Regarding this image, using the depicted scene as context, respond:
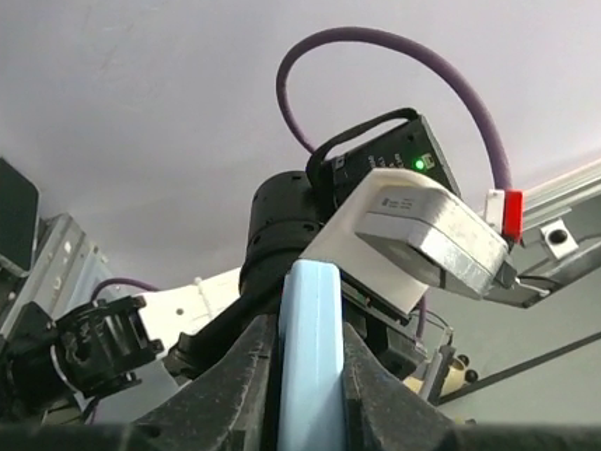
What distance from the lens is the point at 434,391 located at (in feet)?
2.552

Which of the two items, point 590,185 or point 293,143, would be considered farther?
point 590,185

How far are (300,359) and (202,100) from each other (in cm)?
63.7

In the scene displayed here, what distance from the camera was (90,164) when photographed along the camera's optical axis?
2.412ft

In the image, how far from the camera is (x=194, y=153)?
2.436ft

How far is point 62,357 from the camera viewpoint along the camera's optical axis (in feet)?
1.665

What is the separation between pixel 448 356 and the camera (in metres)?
0.789

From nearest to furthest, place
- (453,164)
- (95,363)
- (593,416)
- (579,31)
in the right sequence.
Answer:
1. (95,363)
2. (579,31)
3. (453,164)
4. (593,416)

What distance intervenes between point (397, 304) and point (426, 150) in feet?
0.272

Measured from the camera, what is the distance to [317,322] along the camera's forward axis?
11.1cm

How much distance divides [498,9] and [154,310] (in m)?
0.533

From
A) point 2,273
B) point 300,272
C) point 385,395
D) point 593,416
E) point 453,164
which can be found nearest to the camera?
point 385,395

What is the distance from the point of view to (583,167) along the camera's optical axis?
0.820 m

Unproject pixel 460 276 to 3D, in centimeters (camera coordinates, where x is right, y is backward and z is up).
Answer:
(5.5, -18.8, -1.8)

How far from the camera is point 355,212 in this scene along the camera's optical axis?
0.212 meters

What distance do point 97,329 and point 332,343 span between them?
1.435ft

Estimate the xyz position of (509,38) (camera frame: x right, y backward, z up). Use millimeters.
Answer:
(263, -697, 235)

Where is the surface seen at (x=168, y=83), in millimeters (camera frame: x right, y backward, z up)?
(-161, -684, 173)

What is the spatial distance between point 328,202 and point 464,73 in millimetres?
491

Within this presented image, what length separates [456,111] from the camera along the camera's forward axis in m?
0.750

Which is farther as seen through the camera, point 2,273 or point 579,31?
point 579,31

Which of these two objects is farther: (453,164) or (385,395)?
(453,164)

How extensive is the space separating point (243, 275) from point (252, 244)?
19 millimetres
